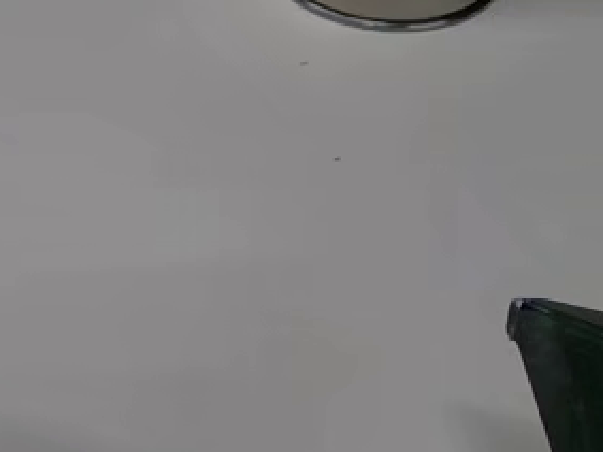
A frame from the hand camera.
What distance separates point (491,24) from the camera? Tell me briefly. In this image, the depth of point (491,24) is roughly 8.6 inches.
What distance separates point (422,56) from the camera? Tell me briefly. In this image, the depth of point (422,56) is roughly 8.3 inches.
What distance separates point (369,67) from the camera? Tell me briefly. In this image, the depth of point (369,67) is roughly 8.2 inches.
